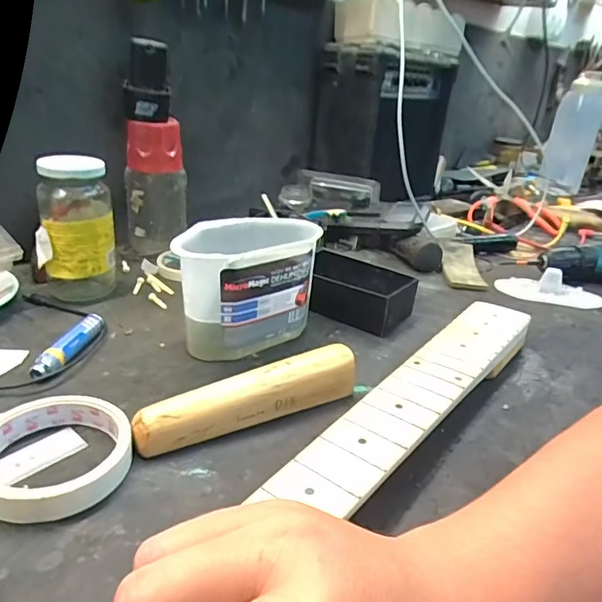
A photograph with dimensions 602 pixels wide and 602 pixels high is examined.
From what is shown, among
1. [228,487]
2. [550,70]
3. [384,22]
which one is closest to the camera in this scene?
[228,487]

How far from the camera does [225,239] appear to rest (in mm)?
460

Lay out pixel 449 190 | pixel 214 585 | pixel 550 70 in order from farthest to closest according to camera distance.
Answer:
pixel 550 70 → pixel 449 190 → pixel 214 585

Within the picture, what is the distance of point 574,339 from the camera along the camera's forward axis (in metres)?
0.533

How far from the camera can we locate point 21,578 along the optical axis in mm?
247

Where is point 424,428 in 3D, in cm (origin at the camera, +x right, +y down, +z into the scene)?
(8.2, 8.5, 33.1)

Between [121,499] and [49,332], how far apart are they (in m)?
0.224

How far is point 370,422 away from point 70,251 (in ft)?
1.089

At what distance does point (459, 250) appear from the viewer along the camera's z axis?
0.695 m

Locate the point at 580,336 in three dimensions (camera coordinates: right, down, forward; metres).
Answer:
(0.303, 0.039, 0.542)

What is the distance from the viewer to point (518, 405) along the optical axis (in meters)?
0.411

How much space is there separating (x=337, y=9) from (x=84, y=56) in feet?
1.372

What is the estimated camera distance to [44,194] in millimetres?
470

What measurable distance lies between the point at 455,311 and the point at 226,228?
0.281m

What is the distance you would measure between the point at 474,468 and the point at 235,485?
0.531 ft

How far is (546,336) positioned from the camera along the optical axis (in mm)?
526

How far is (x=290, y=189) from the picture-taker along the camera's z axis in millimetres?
827

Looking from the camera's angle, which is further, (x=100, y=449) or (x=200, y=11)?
(x=200, y=11)

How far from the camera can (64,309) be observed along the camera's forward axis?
0.493 metres

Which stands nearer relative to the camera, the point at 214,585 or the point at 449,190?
the point at 214,585

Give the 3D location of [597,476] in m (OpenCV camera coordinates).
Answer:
(0.148, 0.087, 0.248)

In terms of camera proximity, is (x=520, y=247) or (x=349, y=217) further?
(x=520, y=247)

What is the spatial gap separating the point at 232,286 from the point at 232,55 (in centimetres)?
42.3
